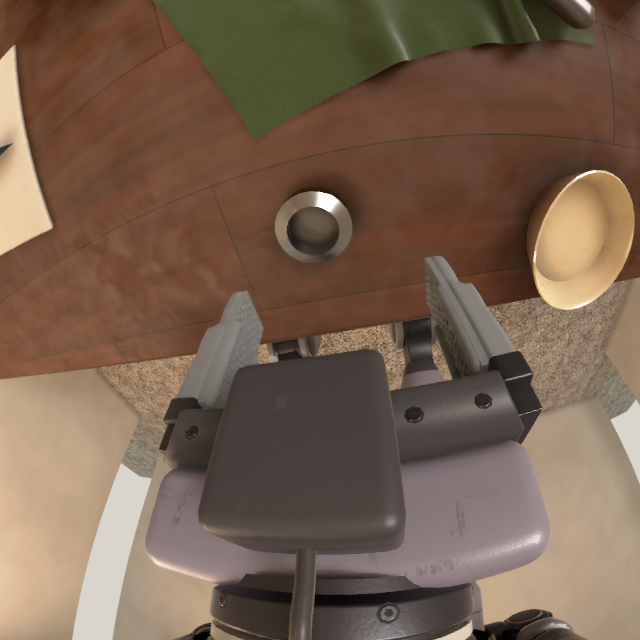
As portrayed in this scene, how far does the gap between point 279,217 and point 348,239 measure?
0.056 m

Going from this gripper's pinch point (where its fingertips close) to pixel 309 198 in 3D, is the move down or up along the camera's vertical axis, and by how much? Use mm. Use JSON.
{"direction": "up", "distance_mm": 74}

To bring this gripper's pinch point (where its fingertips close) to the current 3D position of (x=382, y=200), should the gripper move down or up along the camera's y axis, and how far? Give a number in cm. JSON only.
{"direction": "up", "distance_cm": 8.2}

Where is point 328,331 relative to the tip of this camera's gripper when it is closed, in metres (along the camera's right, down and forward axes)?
(-0.001, 0.025, 0.147)

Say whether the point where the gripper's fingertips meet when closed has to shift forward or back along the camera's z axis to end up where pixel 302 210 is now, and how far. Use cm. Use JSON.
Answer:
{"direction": "forward", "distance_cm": 6.3}

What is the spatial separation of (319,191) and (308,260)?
0.187ft

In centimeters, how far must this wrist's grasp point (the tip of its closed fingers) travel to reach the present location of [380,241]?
10.7

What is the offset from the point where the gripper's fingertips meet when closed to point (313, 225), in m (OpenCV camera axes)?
(-0.015, -0.062, 0.070)

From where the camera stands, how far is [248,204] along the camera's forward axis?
8.79 inches

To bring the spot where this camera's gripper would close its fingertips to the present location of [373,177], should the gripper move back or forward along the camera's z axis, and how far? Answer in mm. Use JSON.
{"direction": "forward", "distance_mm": 49}

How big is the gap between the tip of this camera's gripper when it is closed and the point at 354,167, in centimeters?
11.3

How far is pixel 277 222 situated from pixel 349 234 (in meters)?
0.056

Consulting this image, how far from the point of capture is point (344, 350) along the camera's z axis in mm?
1353

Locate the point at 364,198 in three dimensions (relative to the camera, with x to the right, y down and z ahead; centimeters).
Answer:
(3.5, -9.6, 21.8)

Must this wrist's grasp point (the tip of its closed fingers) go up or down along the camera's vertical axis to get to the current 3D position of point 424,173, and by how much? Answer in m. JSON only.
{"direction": "up", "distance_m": 0.101}

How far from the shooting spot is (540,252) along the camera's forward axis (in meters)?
0.227

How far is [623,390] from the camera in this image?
1.639m

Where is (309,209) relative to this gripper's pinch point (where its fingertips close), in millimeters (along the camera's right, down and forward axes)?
(-18, -73, 62)

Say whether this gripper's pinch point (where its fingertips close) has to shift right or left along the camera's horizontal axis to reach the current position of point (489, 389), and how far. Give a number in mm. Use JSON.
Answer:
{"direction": "right", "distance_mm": 33}

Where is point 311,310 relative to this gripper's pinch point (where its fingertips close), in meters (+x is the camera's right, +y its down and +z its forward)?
(-0.018, 0.004, 0.130)
